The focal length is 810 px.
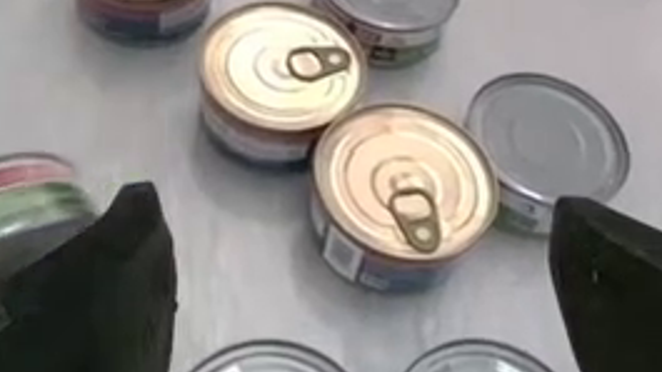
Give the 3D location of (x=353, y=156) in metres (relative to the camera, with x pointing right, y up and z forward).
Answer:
(0.010, 0.015, 0.380)

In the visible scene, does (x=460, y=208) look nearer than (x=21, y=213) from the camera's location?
No

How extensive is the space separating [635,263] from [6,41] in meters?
0.41

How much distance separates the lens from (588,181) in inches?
16.10

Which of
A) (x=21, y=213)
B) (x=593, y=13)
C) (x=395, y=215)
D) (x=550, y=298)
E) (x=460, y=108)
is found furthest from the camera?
(x=593, y=13)

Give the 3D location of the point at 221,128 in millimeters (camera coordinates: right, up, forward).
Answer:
(-54, 29, 396)

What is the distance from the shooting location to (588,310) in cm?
9.9

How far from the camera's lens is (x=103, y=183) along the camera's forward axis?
39.7 centimetres

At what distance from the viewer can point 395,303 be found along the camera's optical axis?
1.277ft

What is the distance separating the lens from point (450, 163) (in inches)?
15.16

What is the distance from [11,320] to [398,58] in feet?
1.34

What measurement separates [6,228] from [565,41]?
1.192 ft

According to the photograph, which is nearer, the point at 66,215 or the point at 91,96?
the point at 66,215

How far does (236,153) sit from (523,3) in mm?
231

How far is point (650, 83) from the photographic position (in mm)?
501

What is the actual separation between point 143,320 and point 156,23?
0.36 meters

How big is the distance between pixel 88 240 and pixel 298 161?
321 millimetres

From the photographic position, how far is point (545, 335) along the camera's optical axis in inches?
15.54

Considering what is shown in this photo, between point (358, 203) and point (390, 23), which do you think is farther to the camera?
point (390, 23)

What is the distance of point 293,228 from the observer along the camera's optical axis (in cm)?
40.2

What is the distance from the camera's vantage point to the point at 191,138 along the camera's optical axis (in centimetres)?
42.1

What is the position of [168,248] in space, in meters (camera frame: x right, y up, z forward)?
(-0.021, -0.008, 0.103)

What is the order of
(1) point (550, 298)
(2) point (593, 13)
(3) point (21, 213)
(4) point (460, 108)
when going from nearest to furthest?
(3) point (21, 213) → (1) point (550, 298) → (4) point (460, 108) → (2) point (593, 13)
